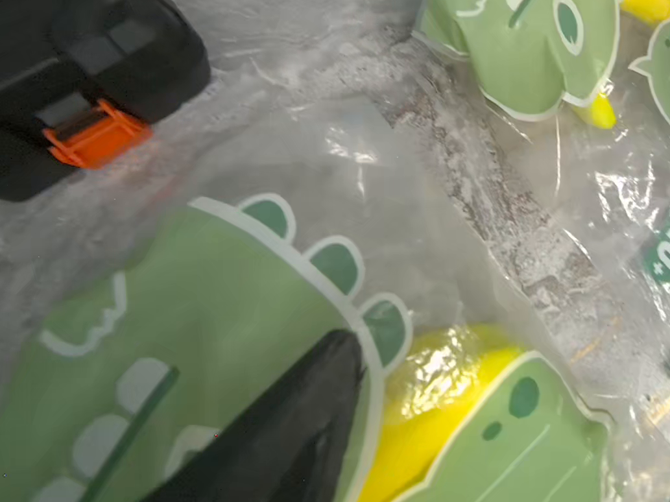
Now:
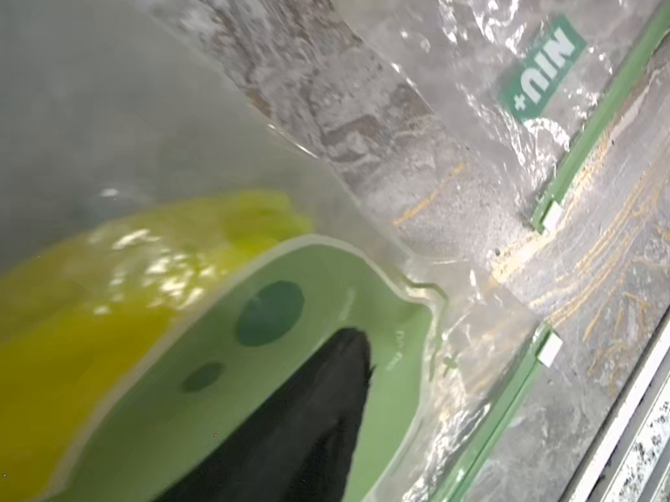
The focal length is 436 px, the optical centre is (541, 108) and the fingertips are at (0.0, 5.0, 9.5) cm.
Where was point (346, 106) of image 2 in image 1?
[537, 268]
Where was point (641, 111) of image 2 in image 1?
out of view
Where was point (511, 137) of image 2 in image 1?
[653, 296]
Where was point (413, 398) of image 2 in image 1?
out of view
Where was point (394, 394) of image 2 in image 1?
[586, 488]
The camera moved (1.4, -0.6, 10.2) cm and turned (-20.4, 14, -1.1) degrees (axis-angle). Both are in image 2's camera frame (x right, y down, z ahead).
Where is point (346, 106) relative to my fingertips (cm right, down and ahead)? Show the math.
Match in image 1: (537, 268)
Lens distortion: small
Without the rotation = (537, 268) rotated by (20.4, -14, 1.1) degrees = (429, 107)
Shift in x = 429 − 346 = 83 px
Pixels from centre = 429 − 541 = -112 px
Depth = (focal length × move right − pixels from centre × move ahead) ÷ shift = (436 × 1.4 − (-112) × 10.2) ÷ 83 = (610.4 − (-1142.4)) ÷ 83 = 1752.8 ÷ 83 = 21.1 cm
Right of the camera = (x − centre x) × depth ÷ focal length = (346 − 541) × 21.1 ÷ 436 = -9.4 cm
Down from the camera = (y − centre y) × depth ÷ focal length = (106 − 108) × 21.1 ÷ 436 = -0.1 cm
From the fingertips = (right, down, depth) − fingertips = (-9.4, -0.1, 21.1) − (0.0, 5.0, 9.5) = (-9.4, -5.1, 11.6) cm
Would closing now pinch that exact spot? no
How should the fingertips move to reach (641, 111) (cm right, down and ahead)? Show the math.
Match in image 1: out of view, so can't triangulate
Estimated depth ≈ 28.0 cm
Right of the camera = (x − centre x) × depth ÷ focal length = (641 − 541) × 28.0 ÷ 436 = 6.4 cm
Down from the camera = (y − centre y) × depth ÷ focal length = (111 − 108) × 28.0 ÷ 436 = 0.2 cm
From the fingertips = (right, down, depth) − fingertips = (6.4, 0.2, 28.0) − (0.0, 5.0, 9.5) = (6.4, -4.8, 18.5) cm
Would closing now pinch that exact spot? no
